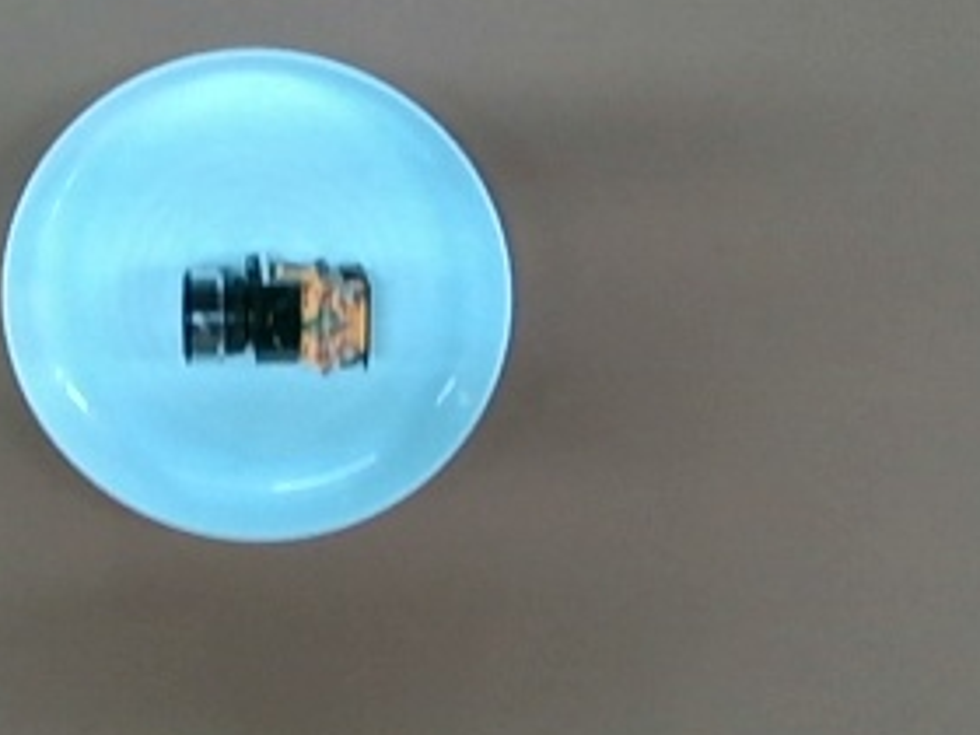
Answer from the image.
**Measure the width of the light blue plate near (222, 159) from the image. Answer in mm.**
about 184 mm

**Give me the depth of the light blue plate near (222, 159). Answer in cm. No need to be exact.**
about 50 cm

